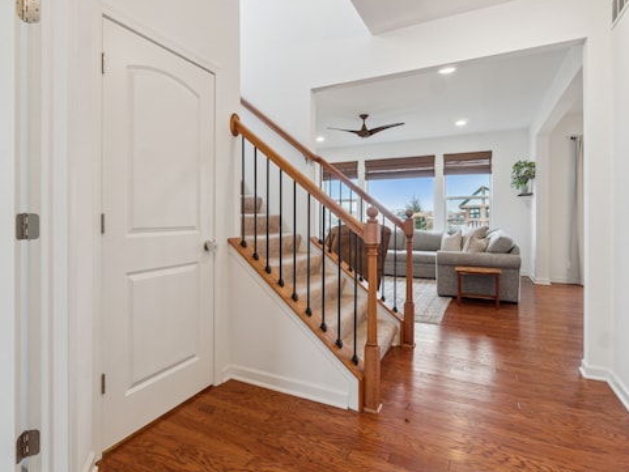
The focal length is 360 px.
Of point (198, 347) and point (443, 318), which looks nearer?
point (198, 347)

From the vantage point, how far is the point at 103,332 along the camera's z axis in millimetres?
1536

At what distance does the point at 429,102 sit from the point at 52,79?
502 centimetres

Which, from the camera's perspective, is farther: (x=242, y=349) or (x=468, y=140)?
(x=468, y=140)

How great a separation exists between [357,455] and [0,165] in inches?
70.6

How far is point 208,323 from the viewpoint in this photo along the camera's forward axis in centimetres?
221

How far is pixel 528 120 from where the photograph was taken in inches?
251

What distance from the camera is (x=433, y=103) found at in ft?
17.5

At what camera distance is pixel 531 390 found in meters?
2.40

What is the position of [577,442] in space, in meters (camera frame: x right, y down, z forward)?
(1.22, 0.97, 1.88)

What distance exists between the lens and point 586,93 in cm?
259

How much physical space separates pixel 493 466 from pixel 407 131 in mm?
6149

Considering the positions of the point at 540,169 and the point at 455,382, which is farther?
the point at 540,169

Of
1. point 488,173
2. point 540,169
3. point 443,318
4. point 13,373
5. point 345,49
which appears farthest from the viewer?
point 488,173

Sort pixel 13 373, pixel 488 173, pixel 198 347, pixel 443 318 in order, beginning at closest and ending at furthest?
1. pixel 13 373
2. pixel 198 347
3. pixel 443 318
4. pixel 488 173

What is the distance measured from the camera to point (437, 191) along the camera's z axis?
7627 mm

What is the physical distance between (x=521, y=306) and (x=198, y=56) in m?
4.40

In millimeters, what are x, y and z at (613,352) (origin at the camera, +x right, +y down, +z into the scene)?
(1862, 723, 2513)

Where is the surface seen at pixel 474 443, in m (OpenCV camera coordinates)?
(0.73, 0.96, 1.82)

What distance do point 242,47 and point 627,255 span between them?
140 inches

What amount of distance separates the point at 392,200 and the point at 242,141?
6271 mm

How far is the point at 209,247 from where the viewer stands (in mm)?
2171

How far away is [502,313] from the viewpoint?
424 centimetres
